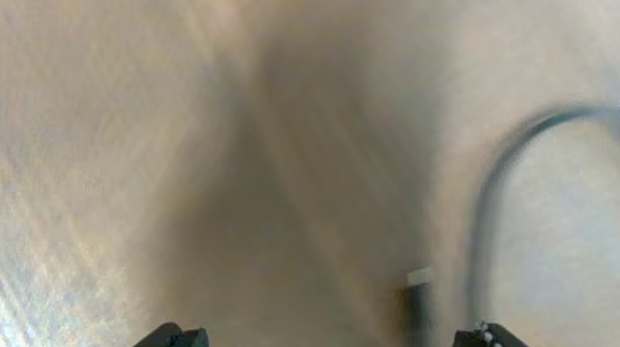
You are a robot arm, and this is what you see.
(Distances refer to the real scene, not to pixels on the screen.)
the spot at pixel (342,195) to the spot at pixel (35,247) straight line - 12 cm
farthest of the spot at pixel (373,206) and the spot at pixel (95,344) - The spot at pixel (373,206)
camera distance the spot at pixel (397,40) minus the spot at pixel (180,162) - 6 cm
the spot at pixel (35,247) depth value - 18 cm
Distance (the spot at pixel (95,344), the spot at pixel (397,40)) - 19 cm
